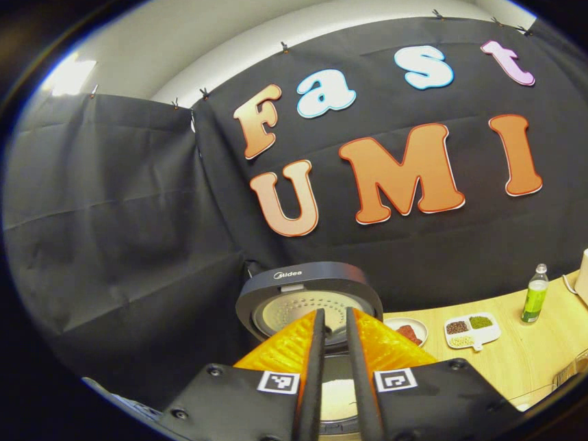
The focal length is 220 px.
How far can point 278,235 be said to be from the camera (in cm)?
96.8

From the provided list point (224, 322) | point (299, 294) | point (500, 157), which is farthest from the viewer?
point (224, 322)

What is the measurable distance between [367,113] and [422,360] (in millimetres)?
751

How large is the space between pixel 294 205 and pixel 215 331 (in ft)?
2.351

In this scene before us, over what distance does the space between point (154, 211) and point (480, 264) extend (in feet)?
3.913

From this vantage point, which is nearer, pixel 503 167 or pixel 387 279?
pixel 503 167

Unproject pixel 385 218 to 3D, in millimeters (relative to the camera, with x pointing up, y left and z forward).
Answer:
(8, -293, 657)

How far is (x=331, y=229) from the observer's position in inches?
30.96

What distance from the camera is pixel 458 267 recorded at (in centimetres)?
54.4

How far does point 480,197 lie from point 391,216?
0.994 feet

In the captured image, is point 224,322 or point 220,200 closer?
point 224,322

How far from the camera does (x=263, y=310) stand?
0.321 meters

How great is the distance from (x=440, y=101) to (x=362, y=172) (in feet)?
1.265

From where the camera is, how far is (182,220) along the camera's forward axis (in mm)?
858

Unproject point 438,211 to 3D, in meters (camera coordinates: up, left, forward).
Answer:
(0.029, -0.433, 0.556)

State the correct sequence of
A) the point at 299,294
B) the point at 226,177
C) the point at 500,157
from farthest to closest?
the point at 226,177
the point at 500,157
the point at 299,294

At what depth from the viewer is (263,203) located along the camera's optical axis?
95.0 centimetres

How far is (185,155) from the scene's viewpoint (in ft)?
3.187

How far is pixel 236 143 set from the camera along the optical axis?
0.956 metres

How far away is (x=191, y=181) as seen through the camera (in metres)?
0.962

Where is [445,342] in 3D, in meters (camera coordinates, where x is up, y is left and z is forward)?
(-0.387, -0.395, 0.399)

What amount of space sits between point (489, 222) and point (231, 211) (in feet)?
3.520

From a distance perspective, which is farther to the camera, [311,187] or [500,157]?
[311,187]
